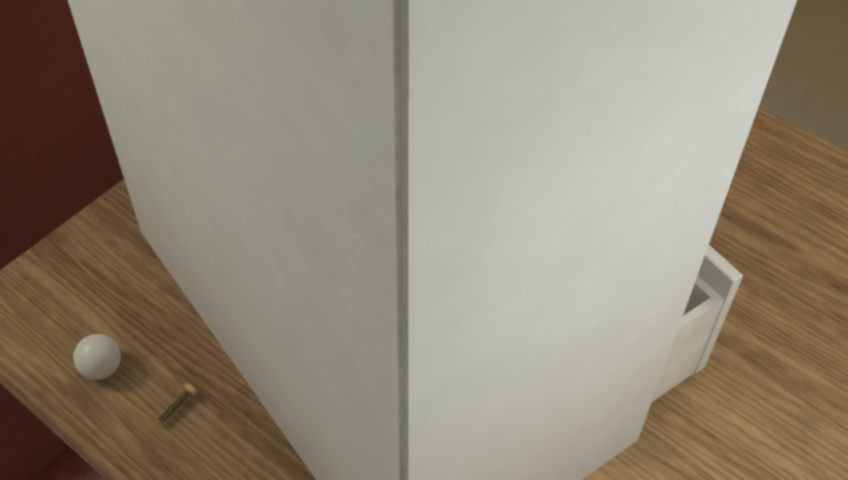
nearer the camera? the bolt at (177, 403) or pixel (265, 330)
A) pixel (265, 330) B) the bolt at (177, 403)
A)
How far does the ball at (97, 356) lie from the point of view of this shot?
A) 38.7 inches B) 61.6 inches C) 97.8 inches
A)
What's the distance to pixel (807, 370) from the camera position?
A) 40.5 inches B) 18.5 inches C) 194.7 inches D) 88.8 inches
A)
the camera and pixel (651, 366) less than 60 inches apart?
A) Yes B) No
A)
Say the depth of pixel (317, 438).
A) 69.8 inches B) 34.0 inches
B)
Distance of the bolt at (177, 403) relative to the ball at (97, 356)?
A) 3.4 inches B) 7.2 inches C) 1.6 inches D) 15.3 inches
A)
